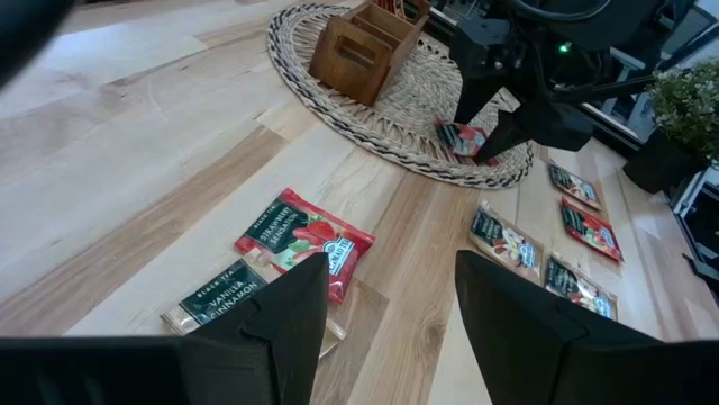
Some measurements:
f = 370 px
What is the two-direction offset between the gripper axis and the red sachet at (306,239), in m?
Move 0.049 m to the left and 0.051 m down.

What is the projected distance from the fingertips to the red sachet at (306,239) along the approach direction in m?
Roughly 0.130 m.

